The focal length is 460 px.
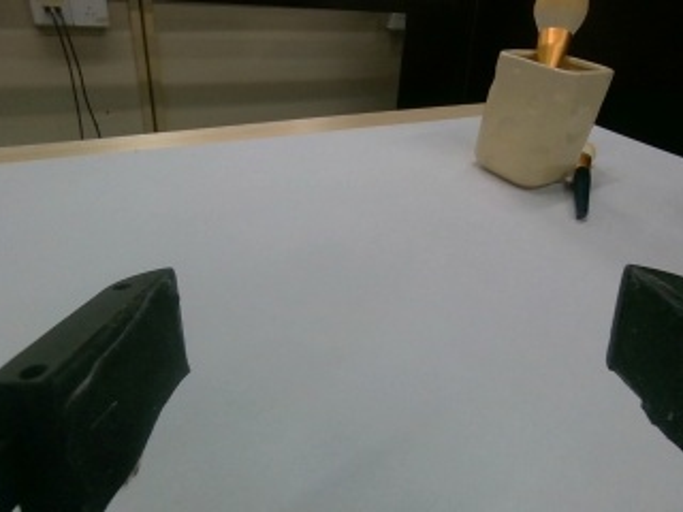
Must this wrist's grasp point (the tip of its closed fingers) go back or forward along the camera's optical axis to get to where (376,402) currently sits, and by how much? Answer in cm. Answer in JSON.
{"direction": "forward", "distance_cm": 10.1}

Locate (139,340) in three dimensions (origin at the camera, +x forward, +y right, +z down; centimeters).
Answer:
(7.6, -3.3, 1.4)

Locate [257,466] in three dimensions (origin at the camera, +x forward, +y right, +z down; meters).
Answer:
(0.183, -0.033, 0.083)

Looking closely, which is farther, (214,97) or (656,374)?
(214,97)

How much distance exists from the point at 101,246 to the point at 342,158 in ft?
0.77

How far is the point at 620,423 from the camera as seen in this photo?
217mm

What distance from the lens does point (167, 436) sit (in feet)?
0.62

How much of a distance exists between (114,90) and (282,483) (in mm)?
1461

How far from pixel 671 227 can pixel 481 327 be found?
26.1 cm

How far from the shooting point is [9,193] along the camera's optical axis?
0.33m

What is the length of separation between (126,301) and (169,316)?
11 millimetres

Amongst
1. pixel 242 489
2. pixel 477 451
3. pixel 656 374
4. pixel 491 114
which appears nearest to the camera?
pixel 656 374

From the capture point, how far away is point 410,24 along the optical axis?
4.486 ft

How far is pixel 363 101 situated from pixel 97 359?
192.2 cm

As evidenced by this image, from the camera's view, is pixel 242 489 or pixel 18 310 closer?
pixel 242 489

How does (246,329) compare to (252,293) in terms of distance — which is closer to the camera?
(246,329)

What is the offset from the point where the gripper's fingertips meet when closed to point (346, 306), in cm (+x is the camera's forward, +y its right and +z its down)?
(15.5, -0.9, 2.1)

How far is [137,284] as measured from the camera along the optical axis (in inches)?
3.23

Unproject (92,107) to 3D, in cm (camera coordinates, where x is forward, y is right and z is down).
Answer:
(134.8, -71.9, -42.9)

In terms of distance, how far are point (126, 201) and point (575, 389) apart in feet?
1.03

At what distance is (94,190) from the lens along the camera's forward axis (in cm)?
34.6

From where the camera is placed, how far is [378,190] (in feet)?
1.31

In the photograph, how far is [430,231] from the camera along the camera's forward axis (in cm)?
35.0

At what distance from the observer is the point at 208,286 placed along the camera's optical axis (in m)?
0.27

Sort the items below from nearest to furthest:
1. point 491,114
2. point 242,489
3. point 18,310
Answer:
point 242,489 < point 18,310 < point 491,114

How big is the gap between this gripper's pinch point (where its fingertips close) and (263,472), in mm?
111

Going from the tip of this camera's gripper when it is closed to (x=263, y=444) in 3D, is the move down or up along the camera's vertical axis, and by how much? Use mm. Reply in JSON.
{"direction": "down", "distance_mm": 70}
